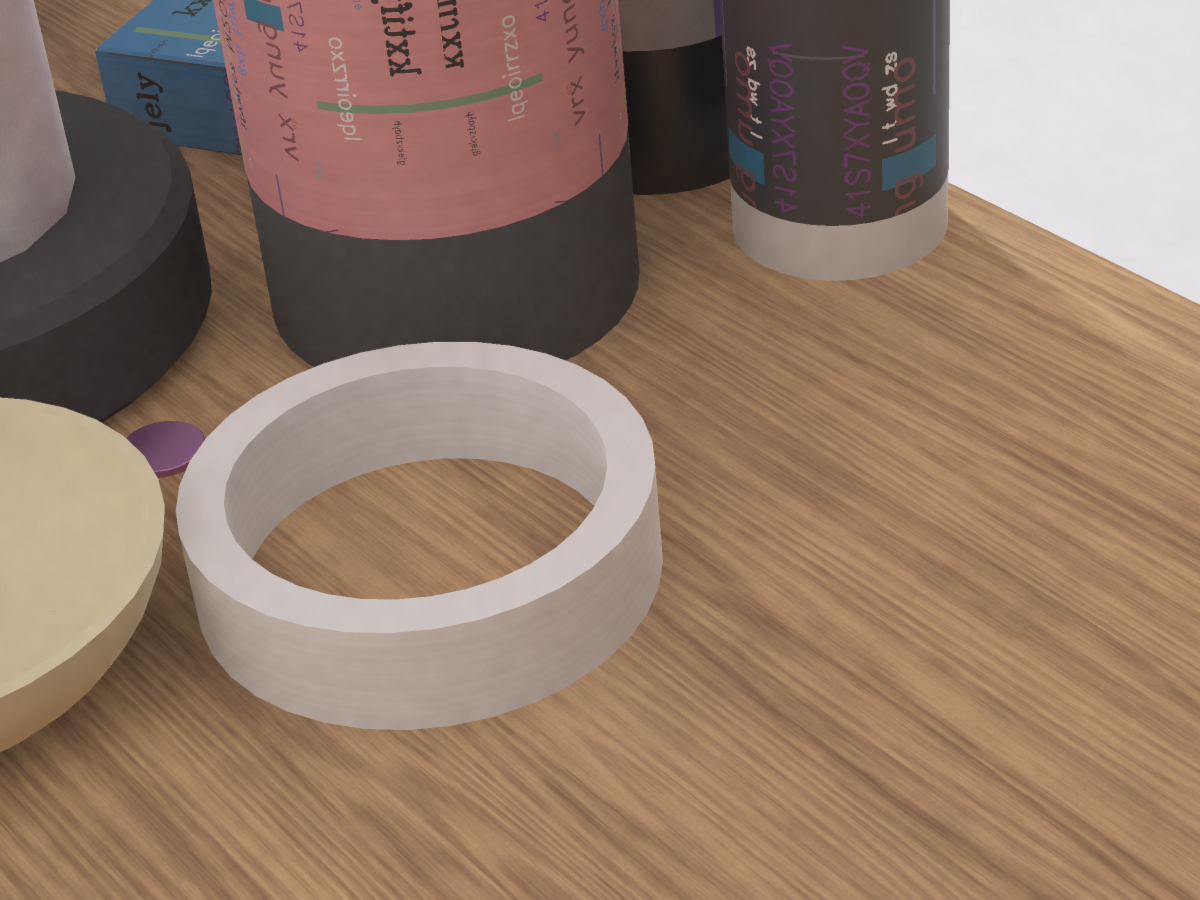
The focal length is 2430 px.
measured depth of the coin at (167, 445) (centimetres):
53.3
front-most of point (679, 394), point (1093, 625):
point (1093, 625)
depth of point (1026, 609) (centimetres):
47.0
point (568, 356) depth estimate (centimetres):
55.2
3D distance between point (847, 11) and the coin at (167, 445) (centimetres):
17.6
